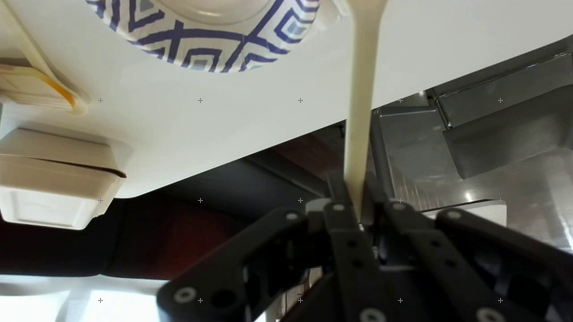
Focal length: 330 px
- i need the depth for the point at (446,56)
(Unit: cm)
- That's 31.9 cm.
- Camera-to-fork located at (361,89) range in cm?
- Estimated at 14.0 cm.
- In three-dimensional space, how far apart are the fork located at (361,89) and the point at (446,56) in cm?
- ~22.9 cm
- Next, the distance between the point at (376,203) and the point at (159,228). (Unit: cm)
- Best guess: 130.2 cm.
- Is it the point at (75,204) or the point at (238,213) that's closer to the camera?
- That would be the point at (75,204).
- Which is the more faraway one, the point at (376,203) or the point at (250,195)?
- The point at (250,195) is farther.
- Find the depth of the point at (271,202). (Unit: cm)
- The camera is 158.8 cm from the point at (271,202).
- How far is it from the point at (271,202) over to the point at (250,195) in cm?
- I get 14.4 cm.
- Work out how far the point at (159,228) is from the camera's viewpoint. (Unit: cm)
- 129.7 cm, roughly.
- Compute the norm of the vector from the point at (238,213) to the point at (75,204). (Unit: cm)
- About 129.7 cm.
